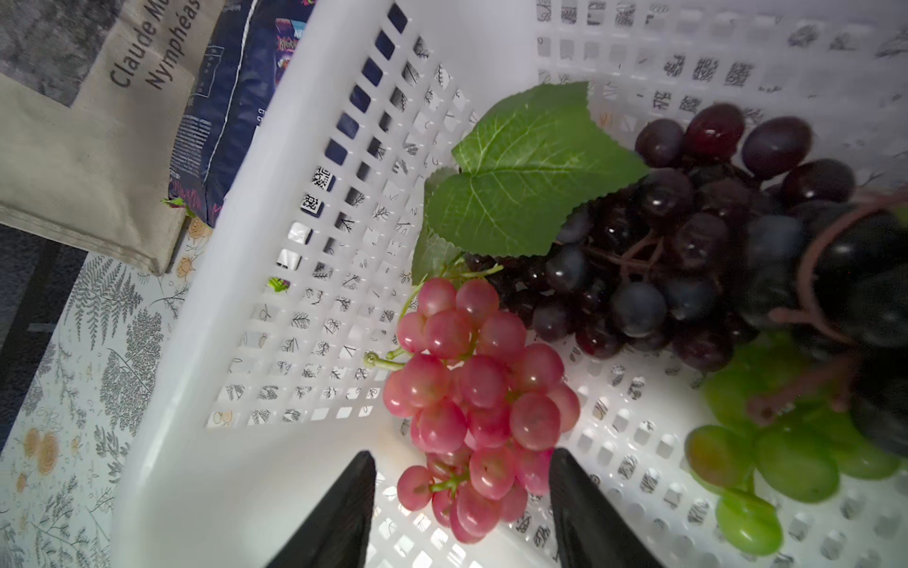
Prompt: distance camera the white basket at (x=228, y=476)
I need it in inches.
Response: 5.0 inches

Prompt: Figure out whether the white basket lies left or right of the hand.
Response: left

Prompt: how far sideways is the green leaf at (x=537, y=158) from the tool tip
I need it in inches.
Response: right: 1.1 inches

Prompt: Moving forward 4.7 inches along where it's aimed, does the hand stay short of the green leaf at (x=537, y=158)? (yes/no)
Response: no

Prompt: vertical distance from gripper axis to the white basket (tool frame) in inches?
Response: down: 1.3 inches

